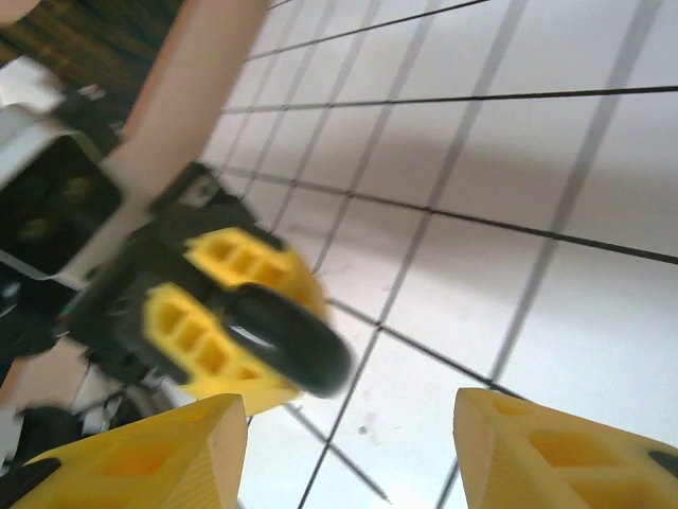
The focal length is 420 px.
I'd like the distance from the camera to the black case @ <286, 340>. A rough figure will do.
About 12 centimetres.
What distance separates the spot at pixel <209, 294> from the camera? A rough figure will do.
It's about 18 centimetres away.
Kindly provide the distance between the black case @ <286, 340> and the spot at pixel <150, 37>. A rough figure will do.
Looks like 75 centimetres.
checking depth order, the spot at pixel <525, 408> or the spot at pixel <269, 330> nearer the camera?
The spot at pixel <525, 408> is closer to the camera.
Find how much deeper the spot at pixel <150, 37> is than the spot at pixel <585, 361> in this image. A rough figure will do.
By about 46 centimetres.
